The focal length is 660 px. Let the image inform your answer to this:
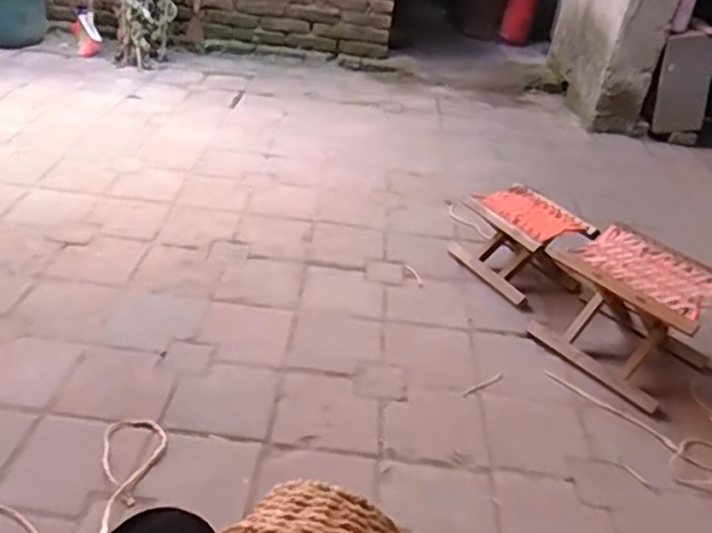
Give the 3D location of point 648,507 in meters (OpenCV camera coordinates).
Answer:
(0.531, 0.439, 1.215)

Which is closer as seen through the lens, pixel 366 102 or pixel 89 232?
pixel 89 232

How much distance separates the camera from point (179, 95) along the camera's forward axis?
2.73 meters

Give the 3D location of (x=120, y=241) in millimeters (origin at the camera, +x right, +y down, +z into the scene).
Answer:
(-617, -66, 1713)

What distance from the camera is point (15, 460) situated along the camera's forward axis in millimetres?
1080

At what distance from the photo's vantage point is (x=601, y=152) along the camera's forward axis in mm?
2614

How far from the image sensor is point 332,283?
5.528 ft

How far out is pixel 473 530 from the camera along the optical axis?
1097 mm

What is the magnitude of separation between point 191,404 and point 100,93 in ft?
5.86

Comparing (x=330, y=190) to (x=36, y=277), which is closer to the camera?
(x=36, y=277)

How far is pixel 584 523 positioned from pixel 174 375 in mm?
810

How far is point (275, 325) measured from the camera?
1497 mm

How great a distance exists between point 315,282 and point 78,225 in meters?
0.67

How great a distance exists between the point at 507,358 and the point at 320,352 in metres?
0.43

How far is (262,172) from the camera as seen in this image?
2.18 metres

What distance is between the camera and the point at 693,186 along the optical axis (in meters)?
2.59

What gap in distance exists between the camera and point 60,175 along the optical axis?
1973 millimetres

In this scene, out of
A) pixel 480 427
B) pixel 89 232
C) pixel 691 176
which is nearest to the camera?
pixel 480 427

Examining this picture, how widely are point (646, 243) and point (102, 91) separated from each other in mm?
2113

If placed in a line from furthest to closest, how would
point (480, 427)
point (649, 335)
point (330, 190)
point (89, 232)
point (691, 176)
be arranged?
point (691, 176), point (330, 190), point (89, 232), point (649, 335), point (480, 427)

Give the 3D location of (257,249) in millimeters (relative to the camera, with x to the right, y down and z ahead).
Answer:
(-263, -47, 1758)

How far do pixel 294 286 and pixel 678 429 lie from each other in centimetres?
90.6

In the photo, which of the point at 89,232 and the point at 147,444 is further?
the point at 89,232
